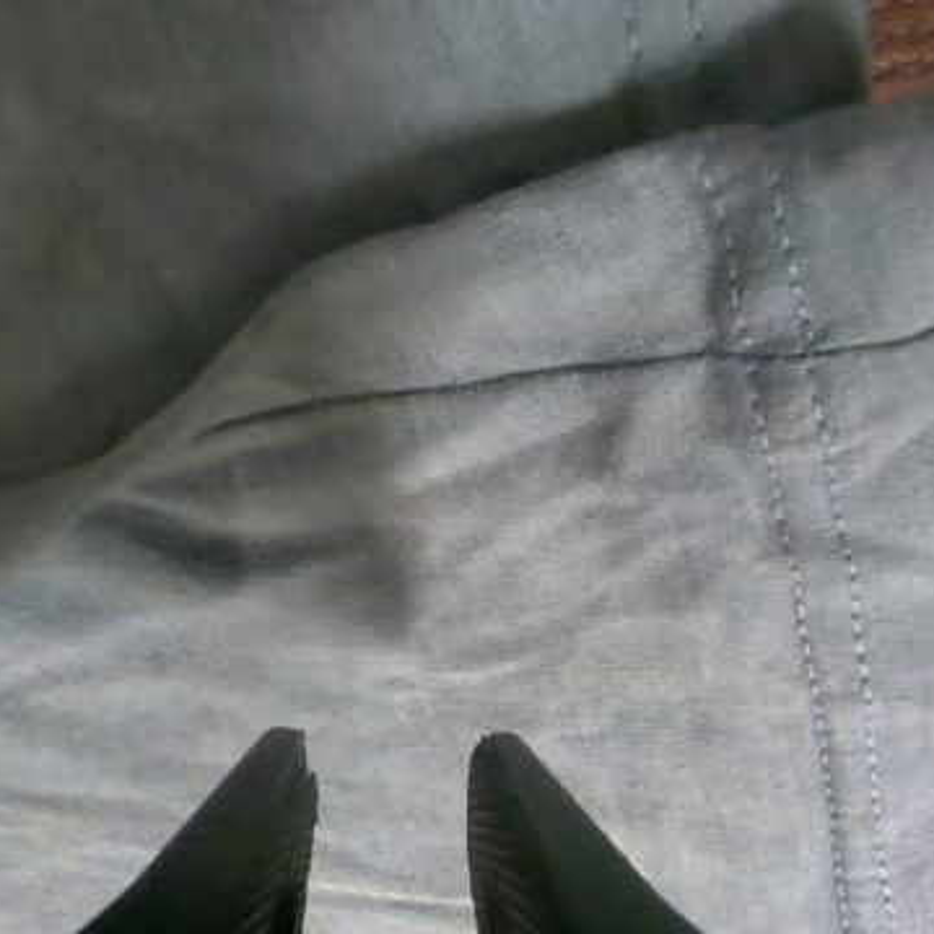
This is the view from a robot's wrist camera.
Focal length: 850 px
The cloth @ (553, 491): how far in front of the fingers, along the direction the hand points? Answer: 2.2 centimeters
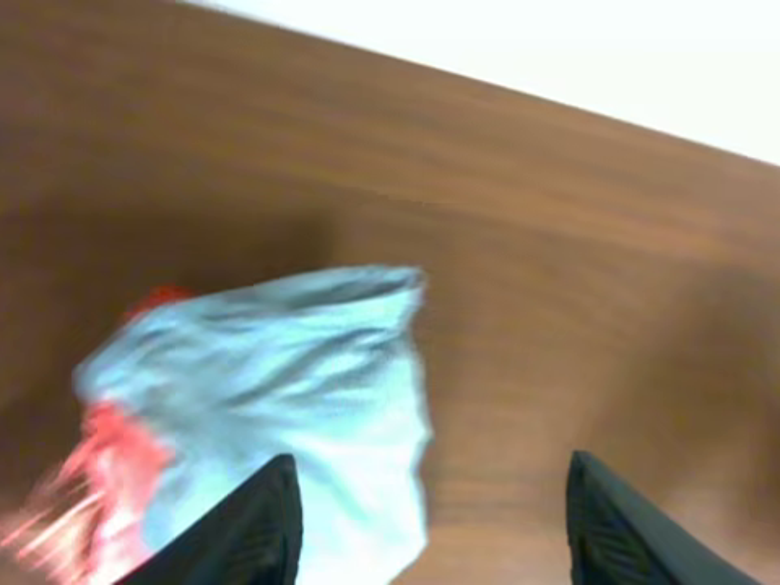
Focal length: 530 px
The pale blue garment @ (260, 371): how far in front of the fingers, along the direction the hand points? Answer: 18.0 centimeters
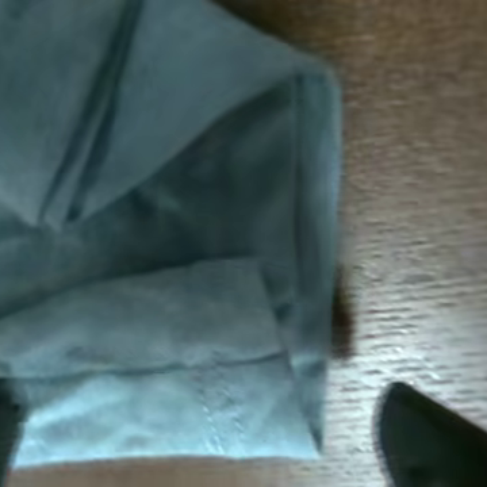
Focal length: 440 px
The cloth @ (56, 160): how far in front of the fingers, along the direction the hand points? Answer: 1.4 centimeters
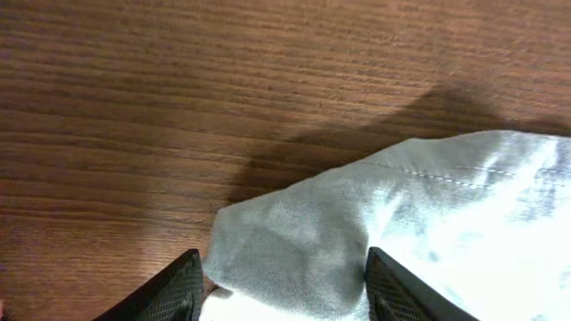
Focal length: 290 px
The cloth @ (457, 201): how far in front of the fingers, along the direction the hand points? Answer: 1.7 centimeters
